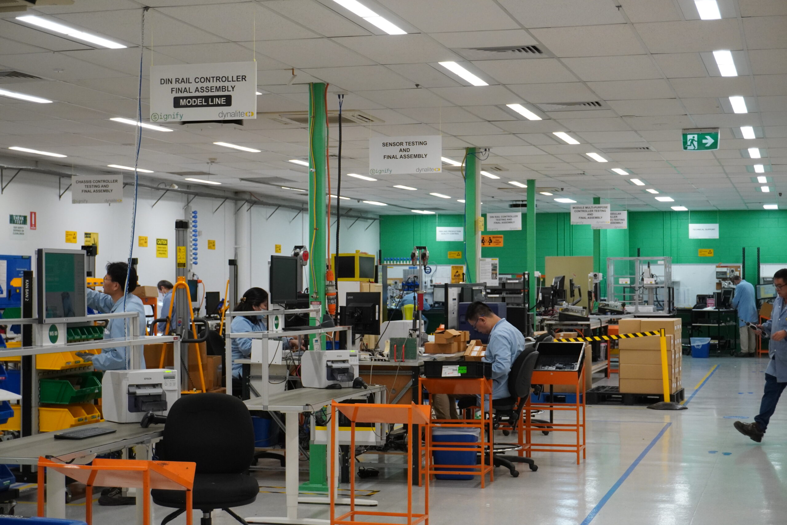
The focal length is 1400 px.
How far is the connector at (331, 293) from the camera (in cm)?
1033.0
